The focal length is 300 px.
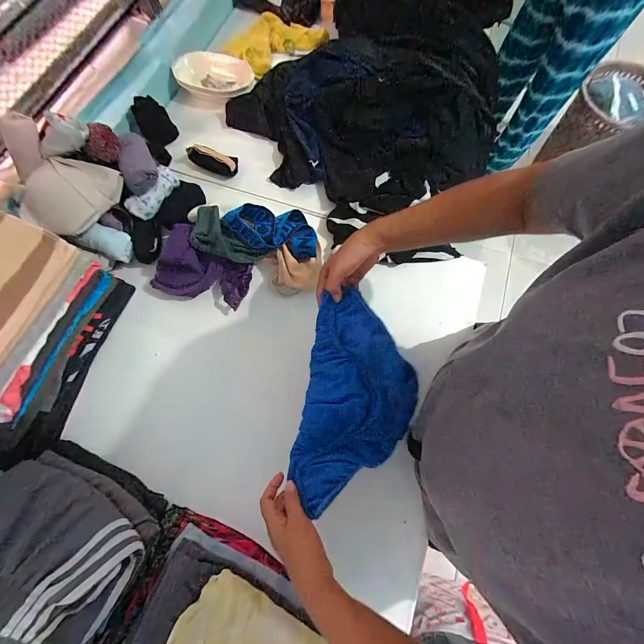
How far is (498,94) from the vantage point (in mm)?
1173

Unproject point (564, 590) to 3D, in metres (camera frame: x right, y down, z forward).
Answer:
(0.135, 0.150, 0.165)

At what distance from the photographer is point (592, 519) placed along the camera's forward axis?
0.161 m

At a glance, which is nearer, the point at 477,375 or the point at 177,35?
the point at 477,375

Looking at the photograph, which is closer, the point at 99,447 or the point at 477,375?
the point at 477,375

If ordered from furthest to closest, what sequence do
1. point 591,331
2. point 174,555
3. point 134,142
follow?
point 134,142 → point 174,555 → point 591,331

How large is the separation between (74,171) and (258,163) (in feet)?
1.101

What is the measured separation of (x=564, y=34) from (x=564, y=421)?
1255 millimetres

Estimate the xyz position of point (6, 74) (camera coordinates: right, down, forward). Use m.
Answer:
(-0.563, -0.442, 0.527)

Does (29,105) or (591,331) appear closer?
(591,331)

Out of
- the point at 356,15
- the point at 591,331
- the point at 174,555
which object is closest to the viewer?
the point at 591,331

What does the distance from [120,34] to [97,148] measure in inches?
15.15

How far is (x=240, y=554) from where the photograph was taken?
417 millimetres

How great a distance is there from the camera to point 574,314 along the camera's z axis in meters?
0.215

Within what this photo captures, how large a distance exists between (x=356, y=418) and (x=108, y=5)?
957 millimetres

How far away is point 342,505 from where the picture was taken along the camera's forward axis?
18.75 inches

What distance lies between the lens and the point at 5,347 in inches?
15.40

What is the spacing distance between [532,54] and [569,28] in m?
0.230

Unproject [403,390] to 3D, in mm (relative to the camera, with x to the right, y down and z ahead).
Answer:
(115, 96, 414)

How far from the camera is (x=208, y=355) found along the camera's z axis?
1.748 ft

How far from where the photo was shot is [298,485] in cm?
39.1

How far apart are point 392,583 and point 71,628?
0.403 m

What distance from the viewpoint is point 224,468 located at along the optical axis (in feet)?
1.633
